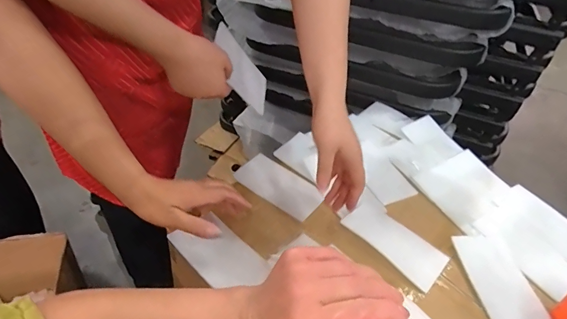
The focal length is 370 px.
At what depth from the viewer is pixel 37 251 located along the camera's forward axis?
2.693ft

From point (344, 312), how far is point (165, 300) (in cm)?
14.5

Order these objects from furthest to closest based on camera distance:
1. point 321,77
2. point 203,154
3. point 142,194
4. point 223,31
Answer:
1. point 203,154
2. point 223,31
3. point 321,77
4. point 142,194

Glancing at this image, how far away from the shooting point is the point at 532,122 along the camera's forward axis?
2044 millimetres

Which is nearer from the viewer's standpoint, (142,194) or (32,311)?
(32,311)

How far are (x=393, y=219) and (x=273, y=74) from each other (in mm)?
553

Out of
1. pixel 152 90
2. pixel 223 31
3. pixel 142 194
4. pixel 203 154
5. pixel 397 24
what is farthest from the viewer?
pixel 203 154

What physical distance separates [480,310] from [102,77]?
0.63 meters

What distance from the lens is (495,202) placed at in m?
0.65

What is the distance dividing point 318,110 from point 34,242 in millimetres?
731

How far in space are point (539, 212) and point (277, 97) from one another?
2.157 feet

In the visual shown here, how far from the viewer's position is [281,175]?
2.068ft

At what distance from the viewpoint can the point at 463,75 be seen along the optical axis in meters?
0.88

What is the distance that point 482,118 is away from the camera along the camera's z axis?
1.01 meters

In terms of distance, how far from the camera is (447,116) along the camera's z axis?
93.0cm

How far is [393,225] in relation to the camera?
587 millimetres

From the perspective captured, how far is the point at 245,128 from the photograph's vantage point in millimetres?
1141

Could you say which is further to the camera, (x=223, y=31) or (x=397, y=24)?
(x=397, y=24)

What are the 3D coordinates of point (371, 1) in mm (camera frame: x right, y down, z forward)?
(184, -334, 786)

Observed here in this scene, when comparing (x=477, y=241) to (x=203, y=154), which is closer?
(x=477, y=241)

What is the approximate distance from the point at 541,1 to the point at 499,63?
0.15 m

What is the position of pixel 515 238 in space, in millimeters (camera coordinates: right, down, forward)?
(361, 122, 600)

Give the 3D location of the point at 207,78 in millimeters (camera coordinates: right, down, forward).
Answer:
(-100, -105, 481)
